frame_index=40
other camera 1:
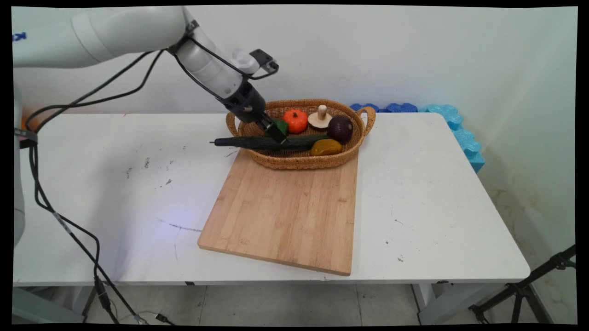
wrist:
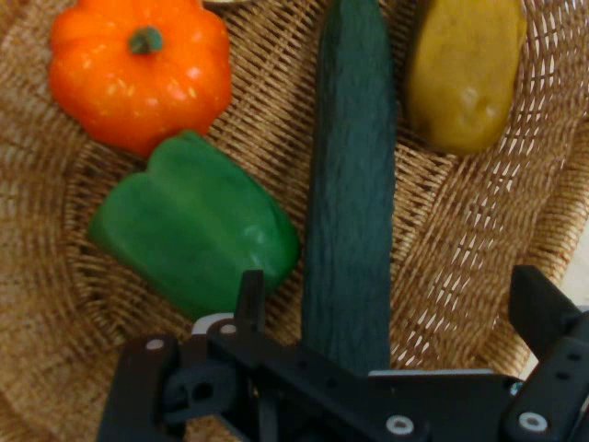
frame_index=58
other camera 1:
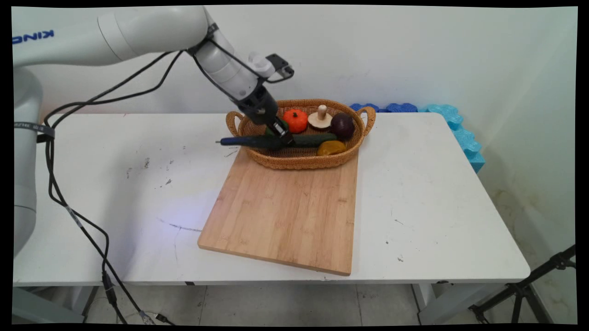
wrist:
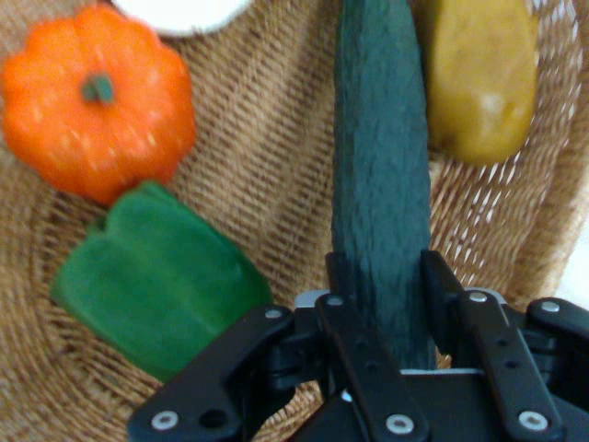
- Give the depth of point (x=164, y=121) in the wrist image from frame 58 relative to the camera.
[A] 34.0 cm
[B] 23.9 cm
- [B]
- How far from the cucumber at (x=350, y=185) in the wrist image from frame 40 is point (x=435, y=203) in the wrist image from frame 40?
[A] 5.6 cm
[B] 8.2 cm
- [B]
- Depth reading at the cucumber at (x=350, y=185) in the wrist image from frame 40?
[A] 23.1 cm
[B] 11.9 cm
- [A]
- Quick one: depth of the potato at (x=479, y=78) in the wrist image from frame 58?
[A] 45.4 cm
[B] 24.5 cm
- [B]
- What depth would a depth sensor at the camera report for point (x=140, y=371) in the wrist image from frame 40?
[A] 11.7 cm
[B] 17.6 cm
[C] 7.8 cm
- [A]
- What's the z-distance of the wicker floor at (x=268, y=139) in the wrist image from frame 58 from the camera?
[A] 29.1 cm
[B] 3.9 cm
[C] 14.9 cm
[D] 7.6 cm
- [A]
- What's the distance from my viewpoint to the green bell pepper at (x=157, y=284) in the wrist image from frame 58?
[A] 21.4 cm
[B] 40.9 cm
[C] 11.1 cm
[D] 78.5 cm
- [A]
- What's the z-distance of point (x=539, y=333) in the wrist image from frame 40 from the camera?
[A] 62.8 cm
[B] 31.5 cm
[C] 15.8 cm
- [C]
